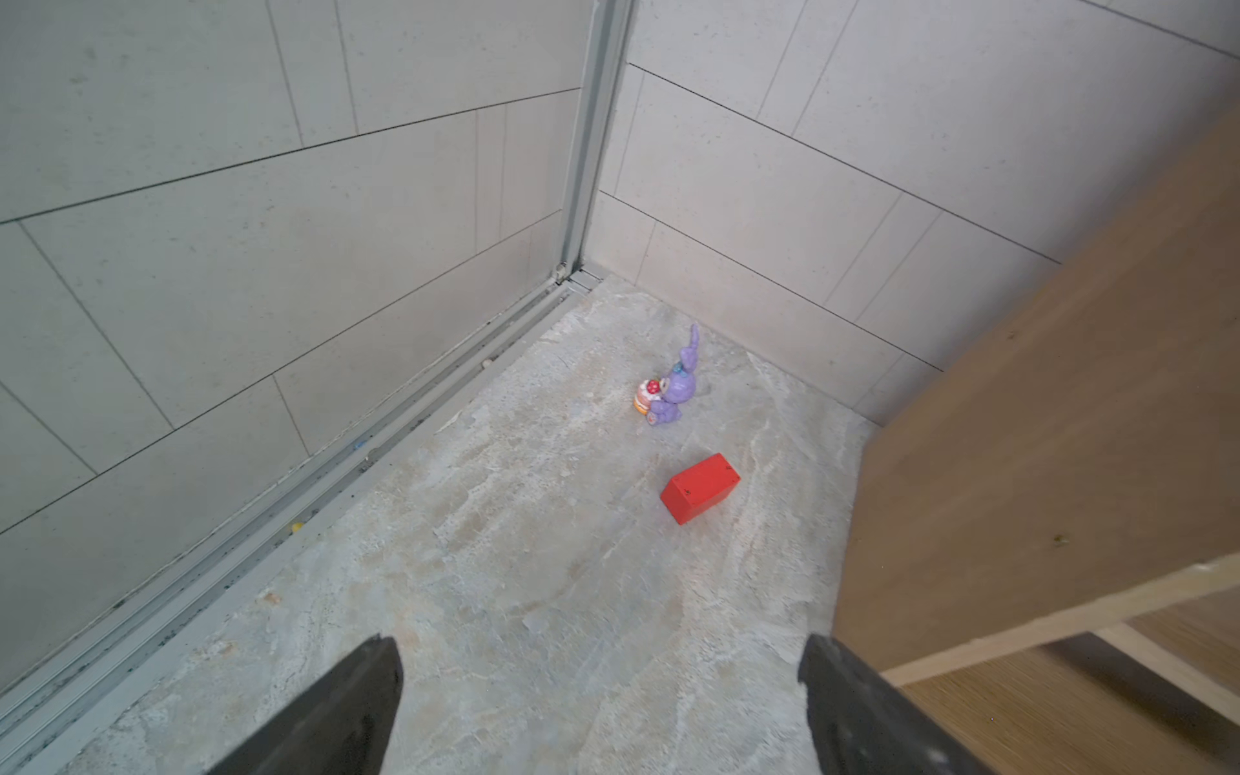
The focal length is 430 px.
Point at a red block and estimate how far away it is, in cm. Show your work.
Pixel: (704, 482)
Opposite edges: (667, 506), (731, 468)
Apparent size = √((731 − 667)² + (506 − 468)²) = 74 px
Physical size ≈ 6.0 cm
Distance from the camera = focal length × physical size ÷ apparent size = 430 × 6.0 ÷ 74 = 34.9 cm
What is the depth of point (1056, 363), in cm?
25.1
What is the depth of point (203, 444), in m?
0.270
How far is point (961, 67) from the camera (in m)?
0.330
